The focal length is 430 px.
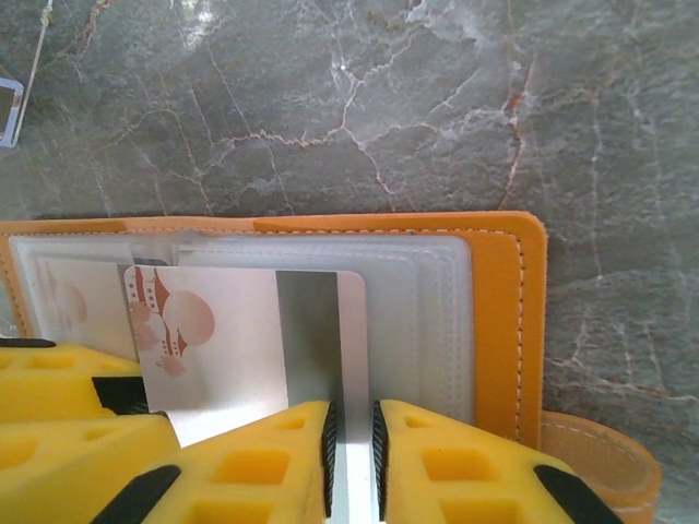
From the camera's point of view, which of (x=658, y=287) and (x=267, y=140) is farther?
(x=267, y=140)

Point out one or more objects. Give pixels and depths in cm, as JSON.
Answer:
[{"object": "holder", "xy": [497, 317], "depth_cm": 7.8}]

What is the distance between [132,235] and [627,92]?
10.9 cm

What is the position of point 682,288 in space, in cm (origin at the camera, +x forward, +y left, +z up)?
(7.1, -5.5, -0.5)

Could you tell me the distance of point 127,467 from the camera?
76mm

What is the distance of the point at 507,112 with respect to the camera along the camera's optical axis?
0.074 metres

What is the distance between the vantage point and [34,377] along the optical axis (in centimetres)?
9.6

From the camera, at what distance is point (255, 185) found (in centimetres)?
9.8

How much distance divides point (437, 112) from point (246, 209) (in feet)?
0.160

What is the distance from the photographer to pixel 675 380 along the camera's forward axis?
0.075 meters

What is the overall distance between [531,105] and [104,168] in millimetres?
107

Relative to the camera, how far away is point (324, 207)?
92 millimetres

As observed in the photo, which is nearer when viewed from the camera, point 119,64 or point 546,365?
point 546,365

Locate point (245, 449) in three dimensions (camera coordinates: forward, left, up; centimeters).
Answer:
(7.0, 1.8, -3.1)

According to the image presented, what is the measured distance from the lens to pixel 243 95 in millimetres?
93

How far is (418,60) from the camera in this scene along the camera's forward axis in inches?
3.03

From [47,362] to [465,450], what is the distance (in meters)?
0.104

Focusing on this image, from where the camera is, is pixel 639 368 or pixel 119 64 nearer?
pixel 639 368
